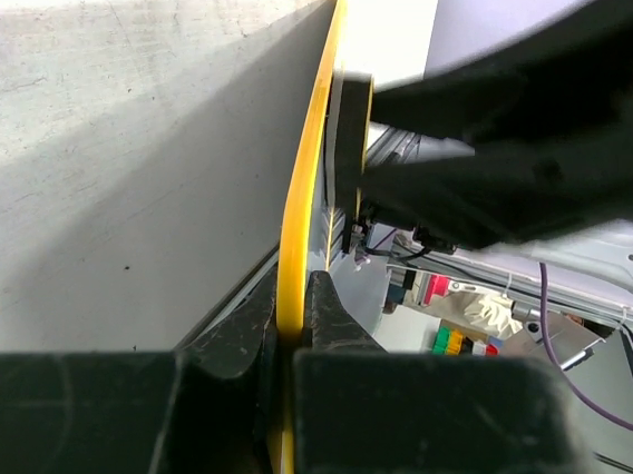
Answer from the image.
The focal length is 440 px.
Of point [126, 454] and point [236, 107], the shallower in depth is point [126, 454].
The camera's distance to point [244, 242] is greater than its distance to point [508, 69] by 0.119 metres.
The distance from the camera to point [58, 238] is 0.154 metres.
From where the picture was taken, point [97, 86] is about 0.150 metres away.
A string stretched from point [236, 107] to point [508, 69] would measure 0.135 metres.
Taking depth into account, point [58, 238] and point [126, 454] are 0.145 metres apart.
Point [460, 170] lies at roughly 0.165 metres from the camera.
